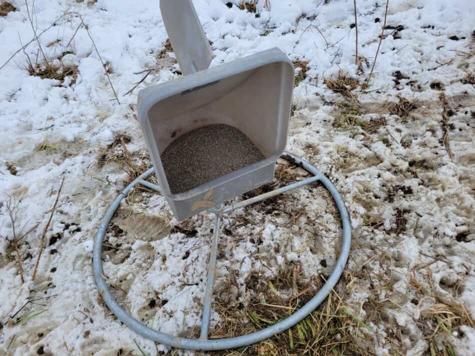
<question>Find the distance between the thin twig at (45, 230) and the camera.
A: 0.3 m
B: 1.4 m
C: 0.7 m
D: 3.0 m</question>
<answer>B</answer>
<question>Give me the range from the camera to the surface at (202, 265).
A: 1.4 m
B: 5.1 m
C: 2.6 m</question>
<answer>A</answer>
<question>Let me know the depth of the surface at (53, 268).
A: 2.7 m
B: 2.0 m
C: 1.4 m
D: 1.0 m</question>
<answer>C</answer>
